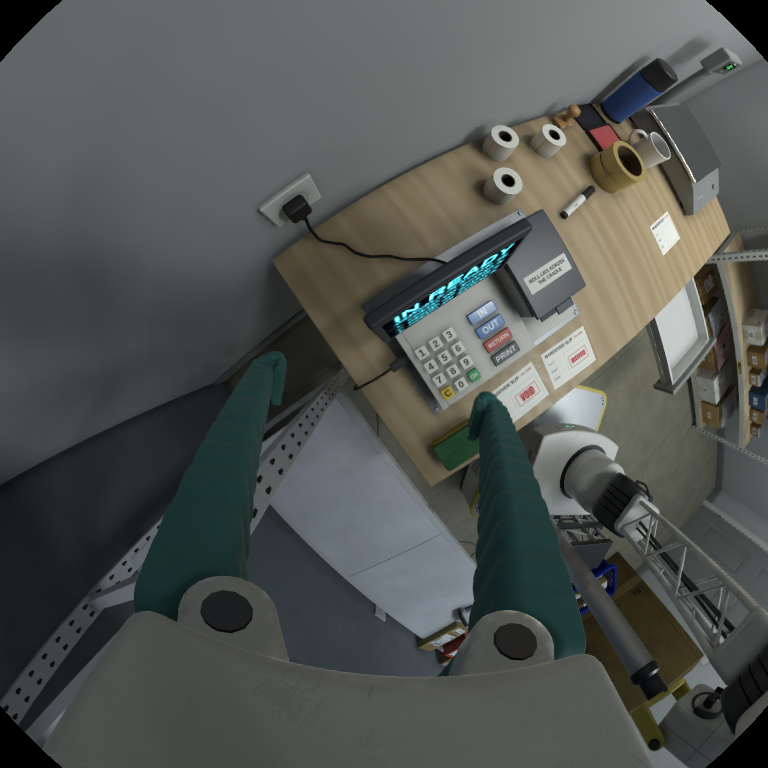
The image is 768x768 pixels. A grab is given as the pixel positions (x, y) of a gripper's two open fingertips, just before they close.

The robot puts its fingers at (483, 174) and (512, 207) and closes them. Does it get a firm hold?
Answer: Yes

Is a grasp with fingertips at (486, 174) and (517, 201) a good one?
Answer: Yes

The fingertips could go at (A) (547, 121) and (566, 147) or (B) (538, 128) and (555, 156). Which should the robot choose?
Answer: B

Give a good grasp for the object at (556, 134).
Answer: [[533, 129], [561, 154]]

